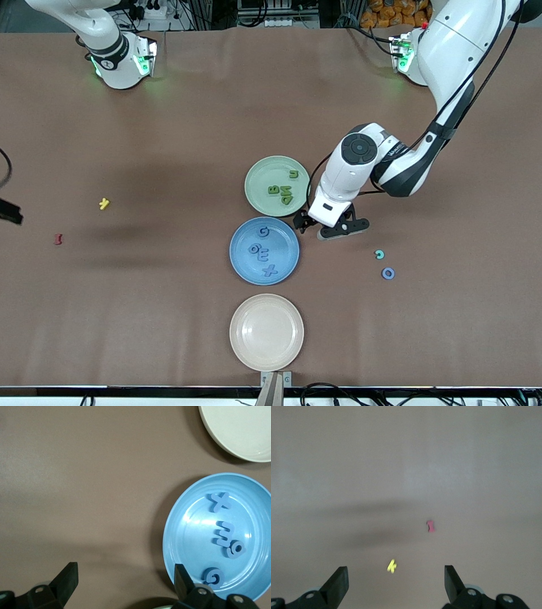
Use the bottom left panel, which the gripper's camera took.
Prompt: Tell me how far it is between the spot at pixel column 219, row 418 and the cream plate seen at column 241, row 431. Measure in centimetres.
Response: 4 centimetres

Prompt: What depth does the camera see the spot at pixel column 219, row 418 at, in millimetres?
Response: 250 millimetres

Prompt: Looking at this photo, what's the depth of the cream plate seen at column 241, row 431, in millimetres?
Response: 260 millimetres

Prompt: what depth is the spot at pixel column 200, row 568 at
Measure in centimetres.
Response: 25 centimetres

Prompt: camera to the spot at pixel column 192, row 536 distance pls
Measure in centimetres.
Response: 25 centimetres

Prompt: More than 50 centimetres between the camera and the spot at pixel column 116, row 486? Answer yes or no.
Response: No

